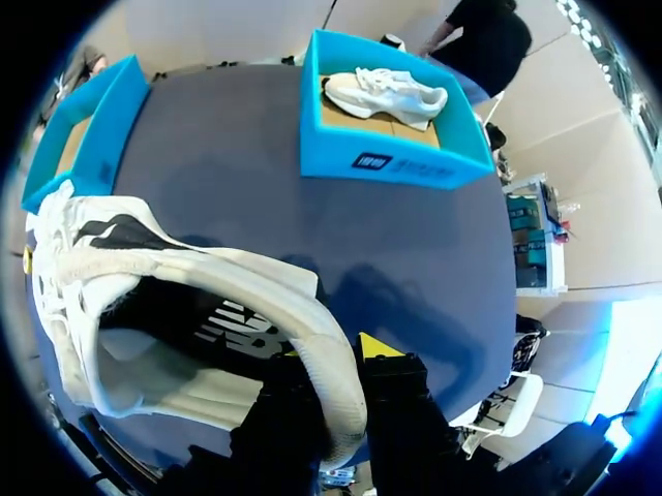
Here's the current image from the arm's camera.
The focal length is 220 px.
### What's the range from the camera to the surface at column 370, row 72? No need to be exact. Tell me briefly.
322 millimeters or so.

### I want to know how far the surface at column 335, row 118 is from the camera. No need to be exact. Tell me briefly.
390 millimeters or so.

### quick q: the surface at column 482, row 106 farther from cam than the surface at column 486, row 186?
Yes

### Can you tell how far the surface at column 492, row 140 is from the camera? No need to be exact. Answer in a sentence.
I'd estimate 1300 millimeters.

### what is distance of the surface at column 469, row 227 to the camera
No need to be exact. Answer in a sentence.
The surface at column 469, row 227 sits about 494 millimeters away.

